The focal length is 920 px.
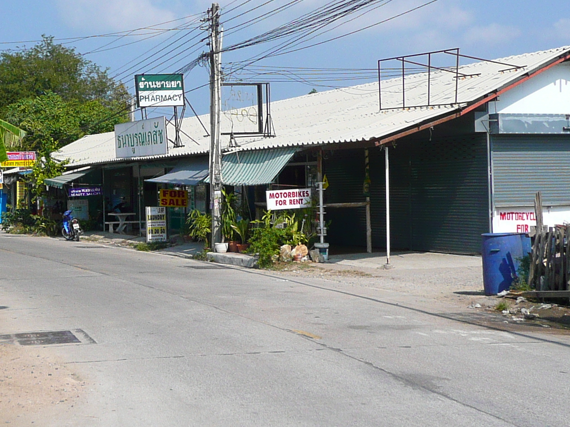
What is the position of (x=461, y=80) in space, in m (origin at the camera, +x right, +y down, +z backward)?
(5.11, -3.95, -28.11)

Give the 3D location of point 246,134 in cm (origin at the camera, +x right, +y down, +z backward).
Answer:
(-122, -247, -2857)

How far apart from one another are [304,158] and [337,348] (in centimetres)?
1728

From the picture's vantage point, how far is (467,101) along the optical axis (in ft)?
78.4

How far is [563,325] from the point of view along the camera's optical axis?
45.5 ft

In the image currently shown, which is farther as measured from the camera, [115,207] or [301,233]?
[115,207]

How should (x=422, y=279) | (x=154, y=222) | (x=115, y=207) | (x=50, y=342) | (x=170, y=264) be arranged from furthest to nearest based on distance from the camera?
(x=115, y=207)
(x=154, y=222)
(x=170, y=264)
(x=422, y=279)
(x=50, y=342)

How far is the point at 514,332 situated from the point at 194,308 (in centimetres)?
486

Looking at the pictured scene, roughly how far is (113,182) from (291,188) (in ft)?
51.5

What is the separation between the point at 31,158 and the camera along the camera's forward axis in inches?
1992

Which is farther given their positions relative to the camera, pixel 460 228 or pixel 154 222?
pixel 154 222

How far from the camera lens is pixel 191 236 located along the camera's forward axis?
28.6m

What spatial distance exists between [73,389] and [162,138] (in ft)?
81.9

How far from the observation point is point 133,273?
2145 centimetres

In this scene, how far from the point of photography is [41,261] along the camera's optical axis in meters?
24.7

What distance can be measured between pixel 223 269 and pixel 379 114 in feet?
22.9

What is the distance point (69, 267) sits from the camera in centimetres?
2274

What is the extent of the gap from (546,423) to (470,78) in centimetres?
2105

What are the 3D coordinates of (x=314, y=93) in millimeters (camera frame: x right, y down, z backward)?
(1243, -5299, -40803)

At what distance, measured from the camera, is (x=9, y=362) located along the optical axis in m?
10.3

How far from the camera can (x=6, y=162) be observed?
45.9 ft

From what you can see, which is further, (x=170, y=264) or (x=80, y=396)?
(x=170, y=264)

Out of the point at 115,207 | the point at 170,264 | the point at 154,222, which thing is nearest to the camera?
the point at 170,264
